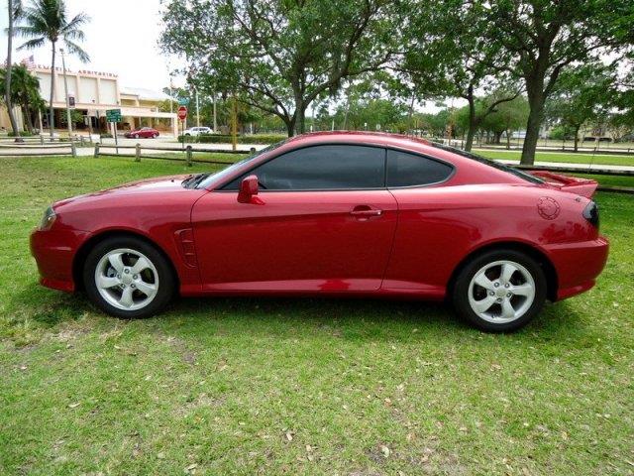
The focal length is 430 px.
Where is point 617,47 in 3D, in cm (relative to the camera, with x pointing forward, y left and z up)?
(1224, -848, 538)

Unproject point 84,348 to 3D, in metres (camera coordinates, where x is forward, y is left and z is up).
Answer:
(3.07, 1.64, -0.78)

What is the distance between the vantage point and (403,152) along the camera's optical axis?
338 centimetres

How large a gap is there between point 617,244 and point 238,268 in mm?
5526

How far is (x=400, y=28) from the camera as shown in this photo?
43.4ft

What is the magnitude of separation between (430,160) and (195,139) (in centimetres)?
4883

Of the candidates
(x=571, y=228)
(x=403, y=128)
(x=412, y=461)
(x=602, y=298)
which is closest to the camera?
(x=412, y=461)

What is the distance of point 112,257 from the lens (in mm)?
3414

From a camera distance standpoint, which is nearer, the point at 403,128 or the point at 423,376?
the point at 423,376

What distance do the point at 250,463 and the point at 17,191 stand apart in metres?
9.88

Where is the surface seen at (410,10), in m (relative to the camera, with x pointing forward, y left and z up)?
(11.95, -2.58, 6.26)

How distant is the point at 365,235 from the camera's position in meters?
3.24

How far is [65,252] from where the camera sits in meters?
3.42

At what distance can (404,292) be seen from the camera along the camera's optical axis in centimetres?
338

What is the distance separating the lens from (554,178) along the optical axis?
3.90 meters

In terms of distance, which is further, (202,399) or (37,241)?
(37,241)

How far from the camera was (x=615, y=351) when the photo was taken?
3.20 metres

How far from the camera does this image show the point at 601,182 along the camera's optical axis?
1350cm

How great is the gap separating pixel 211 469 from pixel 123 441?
519 mm

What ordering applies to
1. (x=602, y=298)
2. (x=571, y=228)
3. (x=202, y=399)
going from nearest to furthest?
1. (x=202, y=399)
2. (x=571, y=228)
3. (x=602, y=298)

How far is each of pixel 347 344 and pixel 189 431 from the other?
130 centimetres

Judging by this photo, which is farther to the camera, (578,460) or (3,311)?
(3,311)

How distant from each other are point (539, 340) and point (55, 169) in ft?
50.6
